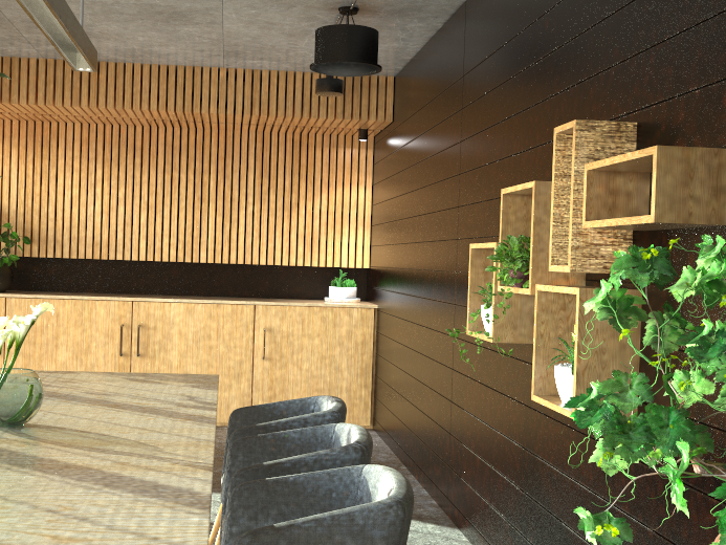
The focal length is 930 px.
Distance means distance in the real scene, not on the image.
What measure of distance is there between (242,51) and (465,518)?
14.5 ft

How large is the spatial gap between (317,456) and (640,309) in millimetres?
1971

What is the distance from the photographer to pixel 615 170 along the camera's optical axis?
3447 millimetres

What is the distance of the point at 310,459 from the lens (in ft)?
12.8

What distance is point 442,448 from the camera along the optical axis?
6551 mm

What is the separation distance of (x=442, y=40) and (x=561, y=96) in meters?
2.70

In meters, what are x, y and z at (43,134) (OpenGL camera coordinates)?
(-3.35, 1.45, -9.57)

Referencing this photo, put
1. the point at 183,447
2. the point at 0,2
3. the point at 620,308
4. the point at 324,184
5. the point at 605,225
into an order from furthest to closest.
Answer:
the point at 324,184 > the point at 0,2 > the point at 183,447 > the point at 605,225 > the point at 620,308

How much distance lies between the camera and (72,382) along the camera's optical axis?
17.9ft

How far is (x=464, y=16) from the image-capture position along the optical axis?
6.35 meters

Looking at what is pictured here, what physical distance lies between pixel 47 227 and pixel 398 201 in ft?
12.8

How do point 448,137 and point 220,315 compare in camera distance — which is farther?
point 220,315

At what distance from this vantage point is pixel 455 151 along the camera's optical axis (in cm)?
648

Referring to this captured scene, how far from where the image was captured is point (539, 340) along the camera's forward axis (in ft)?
13.0

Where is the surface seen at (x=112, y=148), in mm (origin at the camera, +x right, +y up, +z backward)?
(-2644, 1312, -9677)

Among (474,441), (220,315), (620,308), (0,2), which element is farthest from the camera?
(220,315)

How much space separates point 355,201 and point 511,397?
5.29 m

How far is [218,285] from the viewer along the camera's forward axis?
1006 cm

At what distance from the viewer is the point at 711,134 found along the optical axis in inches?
121

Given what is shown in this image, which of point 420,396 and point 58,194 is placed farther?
point 58,194

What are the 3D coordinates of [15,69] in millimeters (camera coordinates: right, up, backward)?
(-3220, 1879, -8431)

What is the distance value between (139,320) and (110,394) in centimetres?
423

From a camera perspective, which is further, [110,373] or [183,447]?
[110,373]
